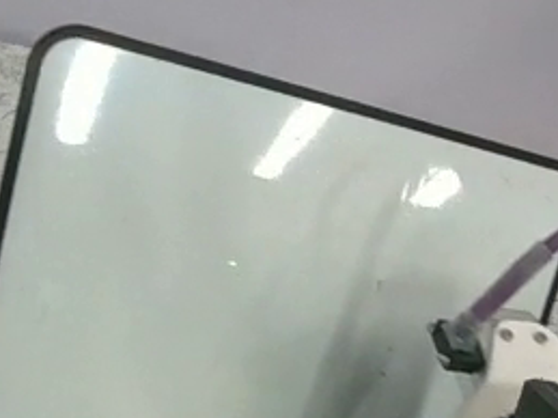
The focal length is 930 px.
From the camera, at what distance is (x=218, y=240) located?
418mm

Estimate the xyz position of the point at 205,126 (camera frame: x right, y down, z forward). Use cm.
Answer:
(-3.1, -3.5, 40.0)

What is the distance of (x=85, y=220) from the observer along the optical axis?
395 millimetres

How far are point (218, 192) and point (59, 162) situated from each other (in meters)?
0.071

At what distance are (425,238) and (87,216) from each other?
0.540 ft

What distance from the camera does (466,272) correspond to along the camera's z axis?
18.45 inches

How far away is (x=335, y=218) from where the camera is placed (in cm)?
43.5

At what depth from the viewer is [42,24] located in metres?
0.689

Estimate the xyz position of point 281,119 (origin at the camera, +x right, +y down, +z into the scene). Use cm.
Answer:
(0.1, -3.8, 41.1)

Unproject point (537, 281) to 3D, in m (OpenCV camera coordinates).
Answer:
(0.136, 0.038, 0.486)

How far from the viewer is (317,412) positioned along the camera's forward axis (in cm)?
46.5

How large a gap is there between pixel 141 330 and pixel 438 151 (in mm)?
162

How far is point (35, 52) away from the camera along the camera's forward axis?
37.5 cm

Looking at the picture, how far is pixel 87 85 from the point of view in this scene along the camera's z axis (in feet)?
1.244

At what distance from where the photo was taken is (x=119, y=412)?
42.8 centimetres

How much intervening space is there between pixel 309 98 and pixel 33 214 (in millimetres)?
129
